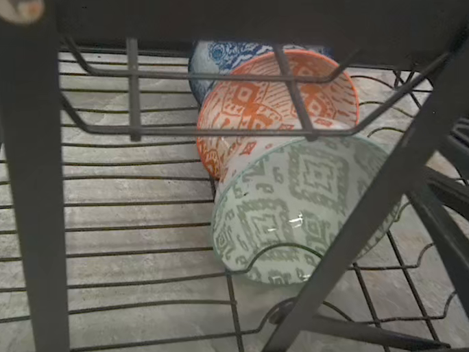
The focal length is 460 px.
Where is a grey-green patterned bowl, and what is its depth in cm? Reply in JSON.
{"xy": [287, 197], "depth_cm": 33.1}
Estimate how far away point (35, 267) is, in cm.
13.2
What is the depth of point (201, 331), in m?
0.289
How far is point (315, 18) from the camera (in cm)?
9.2
